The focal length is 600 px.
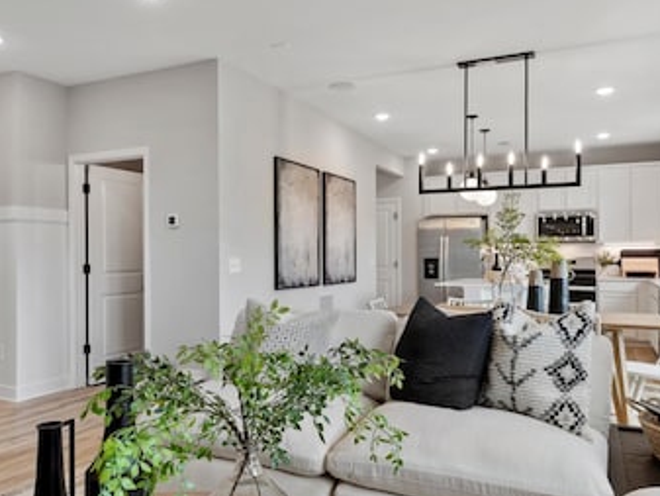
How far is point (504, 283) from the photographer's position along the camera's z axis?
4.78 metres

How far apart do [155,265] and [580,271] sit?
19.0 ft

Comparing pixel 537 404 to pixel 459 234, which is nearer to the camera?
pixel 537 404

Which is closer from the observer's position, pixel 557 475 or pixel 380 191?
pixel 557 475

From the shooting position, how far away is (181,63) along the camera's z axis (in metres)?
4.64

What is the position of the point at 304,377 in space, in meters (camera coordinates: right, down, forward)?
(-0.05, 0.24, 1.10)

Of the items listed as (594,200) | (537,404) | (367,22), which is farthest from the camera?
(594,200)

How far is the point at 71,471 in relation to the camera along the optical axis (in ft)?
3.68

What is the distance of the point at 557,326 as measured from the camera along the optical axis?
249 cm

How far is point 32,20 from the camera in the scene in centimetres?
374

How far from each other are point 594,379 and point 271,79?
356 centimetres

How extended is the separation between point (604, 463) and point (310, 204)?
13.2 ft

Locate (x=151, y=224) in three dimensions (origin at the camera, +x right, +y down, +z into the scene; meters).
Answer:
(-1.44, -0.18, 4.78)

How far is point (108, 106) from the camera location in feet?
16.4

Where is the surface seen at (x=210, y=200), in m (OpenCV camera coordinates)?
(-0.92, -0.35, 4.54)

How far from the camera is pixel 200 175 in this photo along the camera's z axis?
4578 millimetres

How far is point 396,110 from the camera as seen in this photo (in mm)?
6251

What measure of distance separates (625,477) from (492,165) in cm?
726

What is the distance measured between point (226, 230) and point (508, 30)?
2397 mm

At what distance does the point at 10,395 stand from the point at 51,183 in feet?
5.83

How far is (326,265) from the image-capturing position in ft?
19.9

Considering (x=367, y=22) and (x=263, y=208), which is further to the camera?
(x=263, y=208)

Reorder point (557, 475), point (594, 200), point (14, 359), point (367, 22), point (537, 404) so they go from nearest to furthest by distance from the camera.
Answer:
point (557, 475)
point (537, 404)
point (367, 22)
point (14, 359)
point (594, 200)
